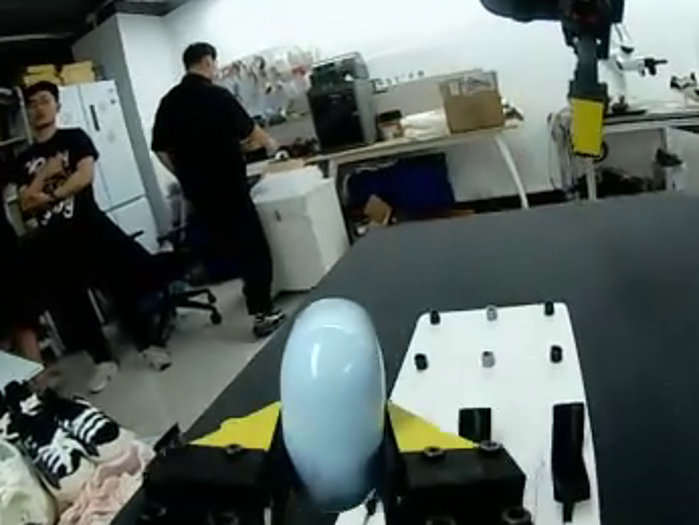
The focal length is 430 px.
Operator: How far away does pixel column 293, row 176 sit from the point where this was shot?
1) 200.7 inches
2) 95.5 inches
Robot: 2
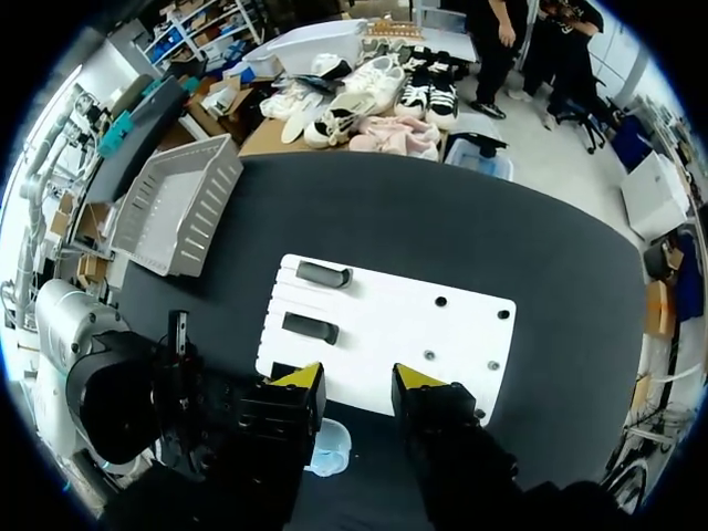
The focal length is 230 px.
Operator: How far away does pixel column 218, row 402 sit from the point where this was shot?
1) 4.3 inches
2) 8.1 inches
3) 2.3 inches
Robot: 1
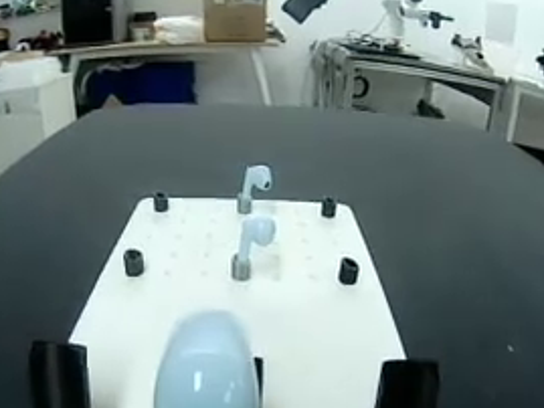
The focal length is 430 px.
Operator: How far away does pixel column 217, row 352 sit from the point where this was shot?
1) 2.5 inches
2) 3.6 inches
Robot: 2
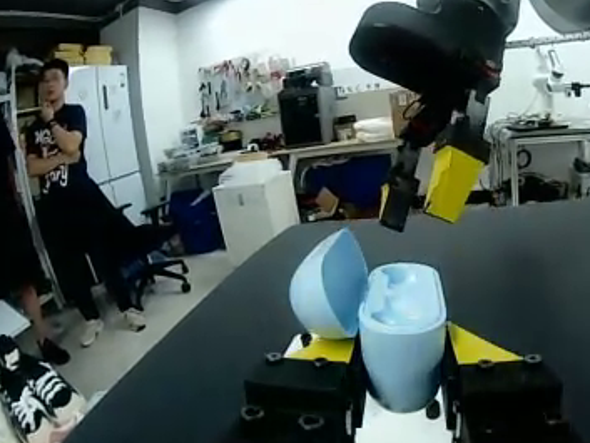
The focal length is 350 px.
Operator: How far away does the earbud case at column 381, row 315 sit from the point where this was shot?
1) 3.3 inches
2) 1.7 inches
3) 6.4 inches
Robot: 1
